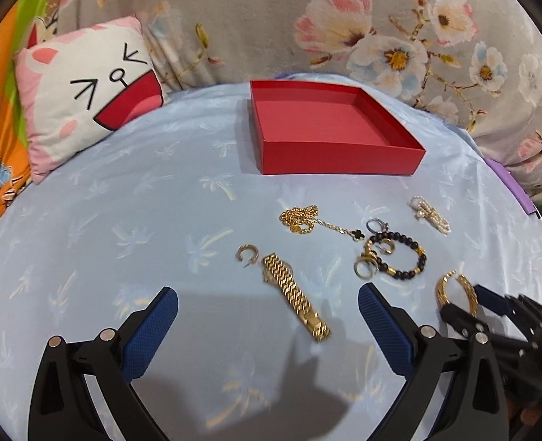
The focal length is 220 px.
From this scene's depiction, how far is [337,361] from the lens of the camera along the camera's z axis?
0.125 m

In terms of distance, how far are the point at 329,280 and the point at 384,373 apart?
0.089 m

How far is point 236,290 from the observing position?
16.0cm

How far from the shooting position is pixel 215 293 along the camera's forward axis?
6.16 inches

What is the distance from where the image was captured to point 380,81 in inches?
17.32

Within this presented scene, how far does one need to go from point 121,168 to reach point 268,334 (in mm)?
292

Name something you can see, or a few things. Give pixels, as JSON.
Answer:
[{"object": "gold watch-style link bracelet", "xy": [295, 297]}]

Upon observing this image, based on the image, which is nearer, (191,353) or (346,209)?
(191,353)

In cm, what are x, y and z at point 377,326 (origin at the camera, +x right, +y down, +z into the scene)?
(4.9, 4.9, 8.5)

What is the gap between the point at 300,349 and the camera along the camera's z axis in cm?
13.1

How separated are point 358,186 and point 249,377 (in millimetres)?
240

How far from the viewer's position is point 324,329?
0.138m

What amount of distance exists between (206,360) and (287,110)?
0.420 metres

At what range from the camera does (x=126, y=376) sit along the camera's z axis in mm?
49

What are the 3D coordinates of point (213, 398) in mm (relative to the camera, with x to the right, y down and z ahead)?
(-35, 112, 103)

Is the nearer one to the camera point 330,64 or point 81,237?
point 81,237

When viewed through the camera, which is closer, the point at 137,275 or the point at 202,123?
the point at 137,275

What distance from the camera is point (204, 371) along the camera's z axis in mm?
115
